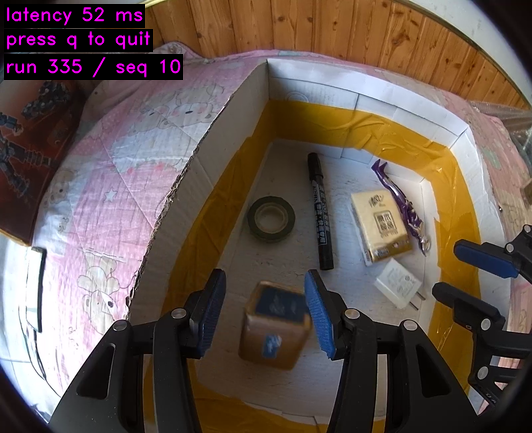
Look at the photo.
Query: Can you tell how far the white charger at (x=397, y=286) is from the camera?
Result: 16.6 centimetres
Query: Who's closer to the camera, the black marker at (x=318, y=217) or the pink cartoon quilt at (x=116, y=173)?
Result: the black marker
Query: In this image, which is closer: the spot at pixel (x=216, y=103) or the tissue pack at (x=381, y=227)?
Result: the tissue pack at (x=381, y=227)
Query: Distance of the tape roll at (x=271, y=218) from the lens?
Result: 20.9 centimetres
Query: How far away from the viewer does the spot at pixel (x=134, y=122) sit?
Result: 31.1 centimetres
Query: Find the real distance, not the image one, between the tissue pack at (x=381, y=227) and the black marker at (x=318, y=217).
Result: 6.4 centimetres
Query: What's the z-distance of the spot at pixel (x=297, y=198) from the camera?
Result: 22.0 centimetres
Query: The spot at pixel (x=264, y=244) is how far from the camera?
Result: 20.4 centimetres
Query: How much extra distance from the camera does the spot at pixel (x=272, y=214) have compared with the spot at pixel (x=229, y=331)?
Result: 3.8 centimetres
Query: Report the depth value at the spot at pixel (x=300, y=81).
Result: 15.8 centimetres
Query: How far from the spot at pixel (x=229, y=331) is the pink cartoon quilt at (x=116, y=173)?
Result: 28.9 centimetres
